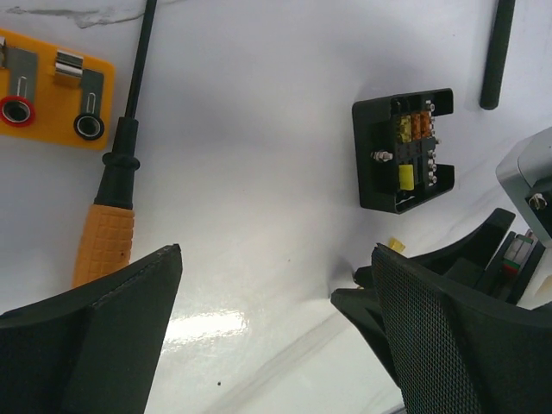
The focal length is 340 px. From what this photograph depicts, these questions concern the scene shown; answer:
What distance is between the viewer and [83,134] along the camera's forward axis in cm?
13.6

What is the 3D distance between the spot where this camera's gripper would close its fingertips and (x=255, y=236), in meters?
0.07

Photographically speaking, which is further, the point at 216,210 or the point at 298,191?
the point at 298,191

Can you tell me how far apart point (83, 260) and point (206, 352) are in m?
0.10

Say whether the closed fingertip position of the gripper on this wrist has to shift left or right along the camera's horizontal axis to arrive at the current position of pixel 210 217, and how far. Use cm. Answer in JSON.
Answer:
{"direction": "left", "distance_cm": 3.2}

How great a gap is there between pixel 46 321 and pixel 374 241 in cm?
25.8

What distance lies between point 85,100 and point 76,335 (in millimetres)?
110

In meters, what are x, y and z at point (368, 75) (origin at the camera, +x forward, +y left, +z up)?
(0.259, -0.072, 0.103)

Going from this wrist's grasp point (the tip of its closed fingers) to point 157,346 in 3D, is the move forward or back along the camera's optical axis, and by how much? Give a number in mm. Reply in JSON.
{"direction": "back", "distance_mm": 26}

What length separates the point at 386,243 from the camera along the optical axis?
0.30 m

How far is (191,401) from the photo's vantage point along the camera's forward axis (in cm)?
20.3

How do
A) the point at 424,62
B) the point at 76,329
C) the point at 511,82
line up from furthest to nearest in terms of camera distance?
the point at 511,82 > the point at 424,62 > the point at 76,329

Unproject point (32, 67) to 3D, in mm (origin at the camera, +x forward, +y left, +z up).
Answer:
(132, 96, 56)

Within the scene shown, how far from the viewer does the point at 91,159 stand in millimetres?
156

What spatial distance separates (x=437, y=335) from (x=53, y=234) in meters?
0.16

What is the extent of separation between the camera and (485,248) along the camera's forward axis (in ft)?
0.64

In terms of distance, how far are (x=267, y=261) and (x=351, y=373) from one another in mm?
149

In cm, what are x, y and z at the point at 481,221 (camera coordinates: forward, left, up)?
(41.1, -25.3, -1.6)

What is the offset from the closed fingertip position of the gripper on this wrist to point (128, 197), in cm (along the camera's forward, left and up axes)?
(0.6, 6.2, 2.3)

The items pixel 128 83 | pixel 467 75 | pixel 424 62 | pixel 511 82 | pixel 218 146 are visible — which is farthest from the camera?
pixel 511 82

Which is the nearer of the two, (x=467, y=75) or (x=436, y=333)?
(x=436, y=333)

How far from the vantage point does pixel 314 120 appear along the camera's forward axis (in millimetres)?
233

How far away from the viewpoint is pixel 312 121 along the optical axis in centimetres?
23.2

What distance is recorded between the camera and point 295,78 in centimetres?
21.9

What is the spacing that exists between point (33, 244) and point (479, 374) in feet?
0.56

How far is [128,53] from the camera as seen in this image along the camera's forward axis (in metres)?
0.16

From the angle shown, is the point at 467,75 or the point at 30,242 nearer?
the point at 30,242
